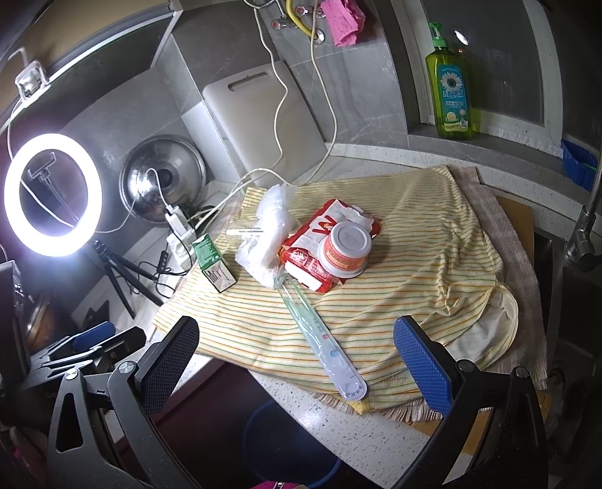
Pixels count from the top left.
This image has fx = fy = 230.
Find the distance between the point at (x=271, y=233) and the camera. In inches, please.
From where the picture was taken, the point at (x=271, y=233) is about 13.7 inches away.

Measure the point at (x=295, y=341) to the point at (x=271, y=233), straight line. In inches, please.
Taking depth into account, the point at (x=295, y=341) and the point at (x=271, y=233) are 6.4 inches apart.

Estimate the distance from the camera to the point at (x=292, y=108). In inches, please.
Along the camera's viewing axis, the point at (x=292, y=108) is 22.7 inches out.

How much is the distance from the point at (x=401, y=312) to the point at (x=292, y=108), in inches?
Taking depth into account, the point at (x=401, y=312) and the point at (x=292, y=108) are 23.6 inches apart.

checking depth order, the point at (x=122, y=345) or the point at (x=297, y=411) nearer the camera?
In the comparison between the point at (x=122, y=345) and the point at (x=297, y=411), the closer to the camera is the point at (x=122, y=345).

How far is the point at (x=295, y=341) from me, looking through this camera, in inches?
The scene depth at the point at (x=295, y=341) is 10.6 inches.

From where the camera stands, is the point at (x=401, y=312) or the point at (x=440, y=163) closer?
Looking at the point at (x=401, y=312) and the point at (x=440, y=163), what sits nearer the lens is the point at (x=401, y=312).

